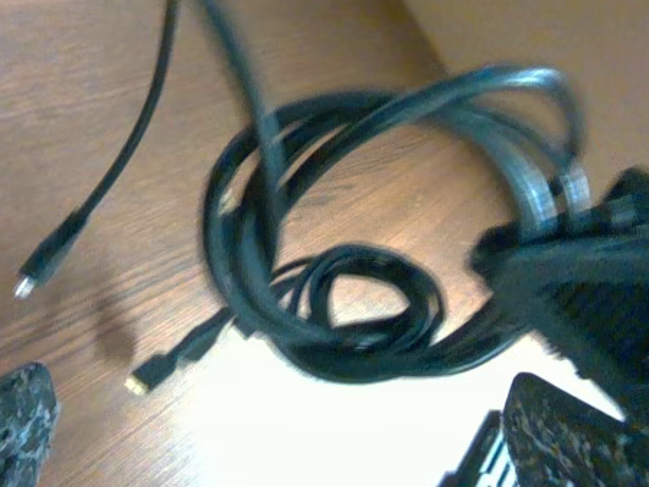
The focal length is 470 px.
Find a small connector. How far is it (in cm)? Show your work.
Pixel: (43, 262)
Endpoints: (15, 296), (81, 214)
Span in pixels = √((81 − 15)² + (296 − 214)²) = 105 px
Real span ≈ 7.3 cm
Distance = focal length × real span / span in pixels = 470 × 7.3 / 105 = 32.7 cm
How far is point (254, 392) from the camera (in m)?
0.391
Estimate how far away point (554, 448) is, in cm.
8.1
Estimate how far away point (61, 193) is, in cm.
35.6
